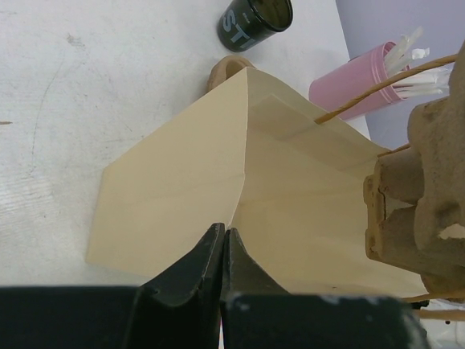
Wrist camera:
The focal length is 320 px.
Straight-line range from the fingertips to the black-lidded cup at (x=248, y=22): 408 mm.
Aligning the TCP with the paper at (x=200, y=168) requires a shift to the left.
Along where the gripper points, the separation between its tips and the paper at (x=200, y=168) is 51 mm.
